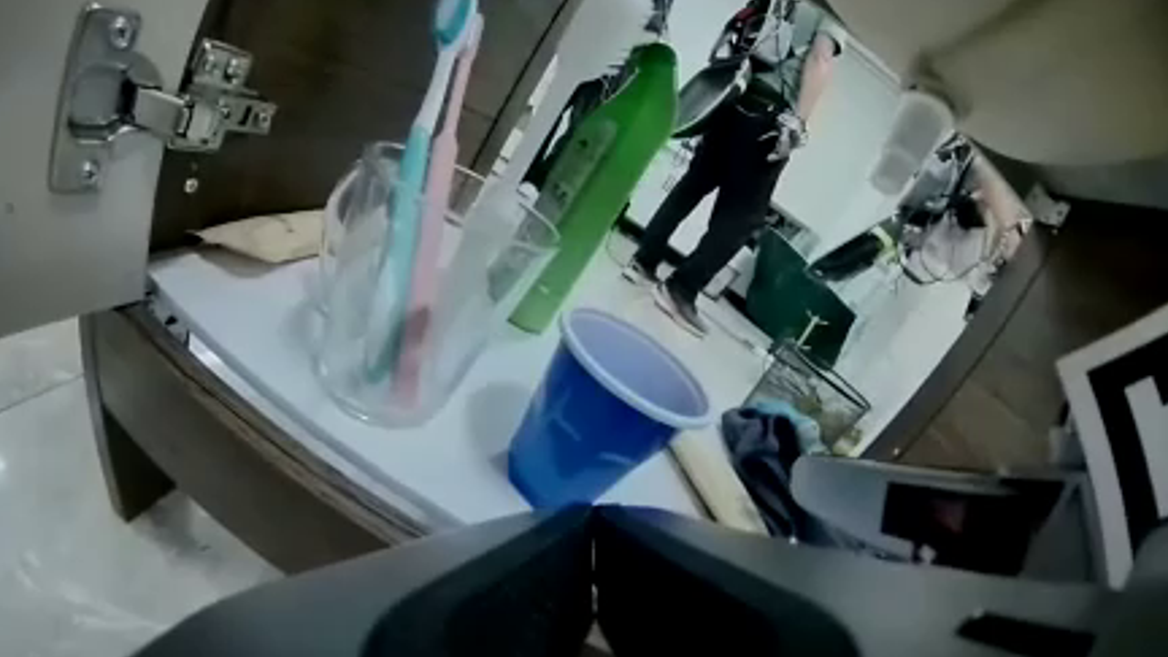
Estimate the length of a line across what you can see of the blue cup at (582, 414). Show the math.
Real size ≈ 5.3 cm
Edges: (533, 394), (662, 448)
Size in the image = sqrt((662 - 533)^2 + (448 - 394)^2) = 140 px
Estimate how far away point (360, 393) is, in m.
0.151
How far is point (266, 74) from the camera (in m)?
0.150
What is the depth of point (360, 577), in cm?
6.4
